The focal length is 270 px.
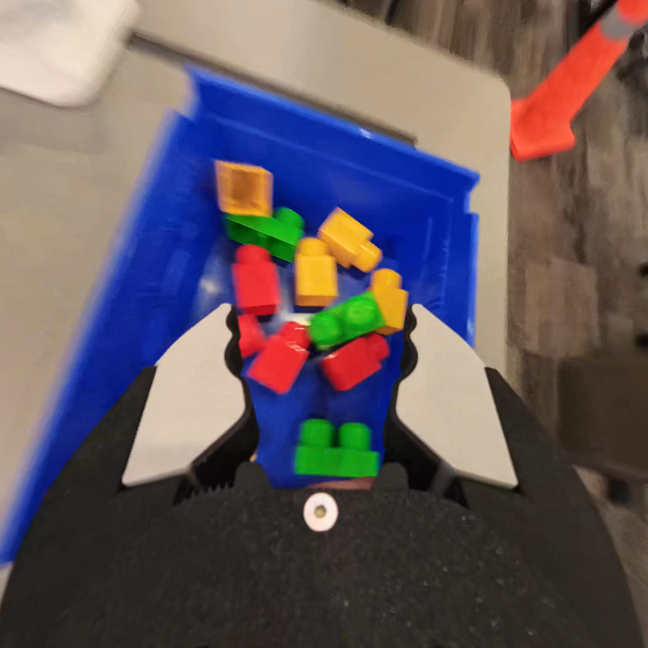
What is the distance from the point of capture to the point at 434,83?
364 mm

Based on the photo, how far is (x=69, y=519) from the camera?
2.02 inches

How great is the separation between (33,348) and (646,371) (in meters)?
1.469

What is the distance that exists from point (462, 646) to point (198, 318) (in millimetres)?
246

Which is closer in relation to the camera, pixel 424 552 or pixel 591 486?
pixel 424 552

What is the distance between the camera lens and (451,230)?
220 mm

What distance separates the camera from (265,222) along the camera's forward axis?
237 mm

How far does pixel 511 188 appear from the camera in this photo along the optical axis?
4.403 ft

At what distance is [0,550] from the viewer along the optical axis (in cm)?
11.1

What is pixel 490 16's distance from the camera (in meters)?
1.578

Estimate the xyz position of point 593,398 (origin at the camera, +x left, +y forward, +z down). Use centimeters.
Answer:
(-101.8, 102.6, 28.2)

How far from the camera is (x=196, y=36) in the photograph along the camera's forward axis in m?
0.301

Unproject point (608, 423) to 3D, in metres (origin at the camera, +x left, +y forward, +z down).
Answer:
(-1.008, 0.963, 0.351)

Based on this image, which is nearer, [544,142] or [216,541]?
[216,541]

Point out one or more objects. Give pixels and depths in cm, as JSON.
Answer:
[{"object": "white container", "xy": [59, 49], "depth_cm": 26.1}, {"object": "blue bin", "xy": [147, 280], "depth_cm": 16.8}, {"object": "orange bar", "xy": [568, 91], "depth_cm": 115.0}]

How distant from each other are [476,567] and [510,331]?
1370 mm

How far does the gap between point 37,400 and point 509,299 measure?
1.448 meters

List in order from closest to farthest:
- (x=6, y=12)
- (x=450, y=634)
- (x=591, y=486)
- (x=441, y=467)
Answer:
(x=450, y=634)
(x=441, y=467)
(x=6, y=12)
(x=591, y=486)
